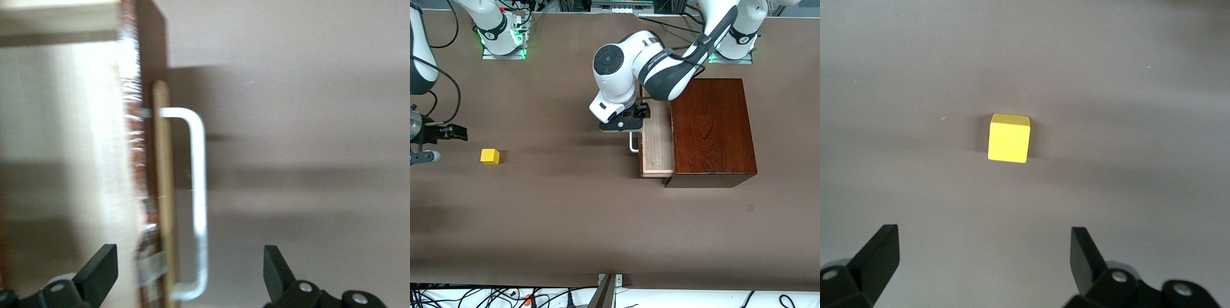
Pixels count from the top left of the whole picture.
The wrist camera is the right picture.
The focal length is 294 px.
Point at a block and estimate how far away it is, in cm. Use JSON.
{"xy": [1010, 139], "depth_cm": 36.8}
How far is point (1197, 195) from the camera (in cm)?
42.6
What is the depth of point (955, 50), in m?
0.384
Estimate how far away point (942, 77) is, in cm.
39.5
